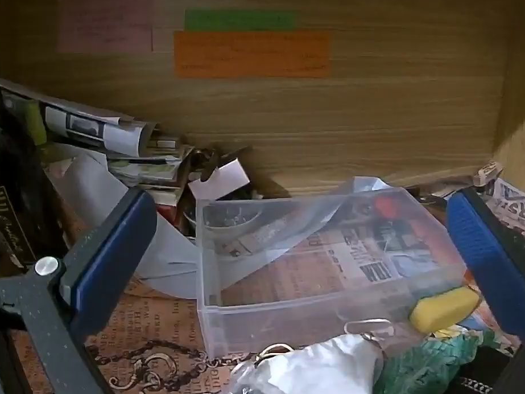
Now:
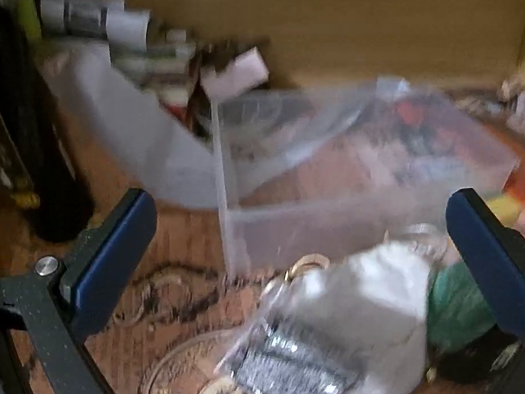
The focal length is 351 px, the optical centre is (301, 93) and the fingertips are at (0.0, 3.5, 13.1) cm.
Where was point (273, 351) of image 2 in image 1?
out of view
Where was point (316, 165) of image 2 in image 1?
[293, 261]
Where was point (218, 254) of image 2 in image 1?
[200, 338]
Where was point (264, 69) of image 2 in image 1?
[245, 176]
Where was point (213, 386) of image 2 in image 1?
out of view
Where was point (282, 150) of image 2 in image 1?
[262, 247]
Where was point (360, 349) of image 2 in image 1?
out of view
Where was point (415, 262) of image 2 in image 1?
[366, 351]
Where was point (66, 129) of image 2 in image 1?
[70, 224]
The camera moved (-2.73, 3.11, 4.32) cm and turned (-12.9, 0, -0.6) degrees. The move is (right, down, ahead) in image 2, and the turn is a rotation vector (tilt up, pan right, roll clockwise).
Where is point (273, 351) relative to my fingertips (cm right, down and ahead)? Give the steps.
In image 1: out of view, so can't triangulate
Depth: about 15.5 cm
Right of the camera: about -1.6 cm
Down from the camera: about 14.2 cm
From the fingertips = (right, down, depth) - fingertips = (-1.6, 14.2, 15.5) - (0.0, 3.5, 13.1) = (-1.6, 10.7, 2.4) cm
Between the fingers? no
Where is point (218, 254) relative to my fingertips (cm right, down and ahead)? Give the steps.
In image 1: (200, 338)
Lens distortion: too large to triangulate
Depth: about 25.7 cm
Right of the camera: about -6.8 cm
Down from the camera: about 13.0 cm
From the fingertips = (right, down, depth) - fingertips = (-6.8, 13.0, 25.7) - (0.0, 3.5, 13.1) = (-6.8, 9.5, 12.6) cm
Between the fingers? no
